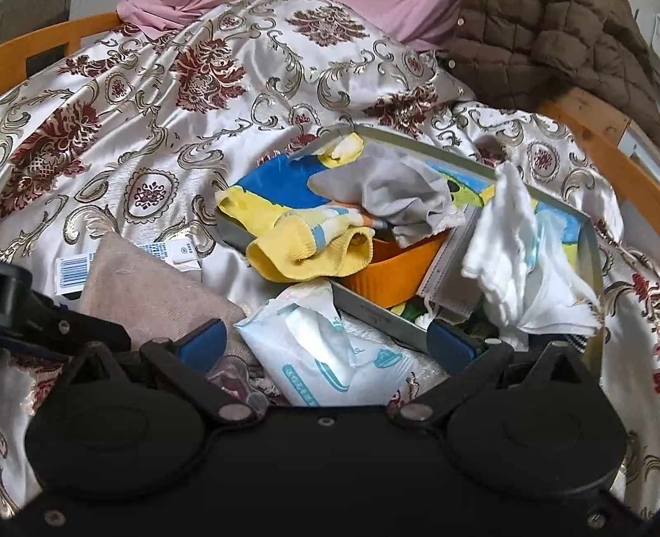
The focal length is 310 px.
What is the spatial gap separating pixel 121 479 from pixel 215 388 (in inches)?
1.38

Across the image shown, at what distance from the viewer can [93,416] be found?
0.043 meters

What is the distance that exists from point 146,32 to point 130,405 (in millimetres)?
881

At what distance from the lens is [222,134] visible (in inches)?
15.94

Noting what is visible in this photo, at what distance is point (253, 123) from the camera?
0.434 metres

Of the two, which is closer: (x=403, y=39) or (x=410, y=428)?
(x=410, y=428)

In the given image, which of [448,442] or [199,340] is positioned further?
[199,340]

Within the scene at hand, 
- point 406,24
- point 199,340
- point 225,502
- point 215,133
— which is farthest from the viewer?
point 406,24

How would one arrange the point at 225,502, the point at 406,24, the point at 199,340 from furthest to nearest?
1. the point at 406,24
2. the point at 199,340
3. the point at 225,502

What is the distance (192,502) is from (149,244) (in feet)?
0.833

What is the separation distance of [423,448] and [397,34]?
1.037m

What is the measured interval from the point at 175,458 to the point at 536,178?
54.1cm

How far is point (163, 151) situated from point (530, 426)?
433 millimetres

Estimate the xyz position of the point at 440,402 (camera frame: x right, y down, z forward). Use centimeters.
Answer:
(2.3, 3.1, 6.1)

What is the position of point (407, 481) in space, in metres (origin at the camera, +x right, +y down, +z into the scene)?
(0.012, 0.036, 0.041)

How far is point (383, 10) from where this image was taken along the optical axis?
2.300 feet

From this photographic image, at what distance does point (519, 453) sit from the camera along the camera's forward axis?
4.0 centimetres

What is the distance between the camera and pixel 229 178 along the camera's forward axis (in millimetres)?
340

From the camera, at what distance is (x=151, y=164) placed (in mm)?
311

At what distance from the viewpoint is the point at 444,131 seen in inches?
21.63

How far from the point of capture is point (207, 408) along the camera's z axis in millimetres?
58

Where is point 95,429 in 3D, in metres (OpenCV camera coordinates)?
(-0.048, 0.033, 0.040)
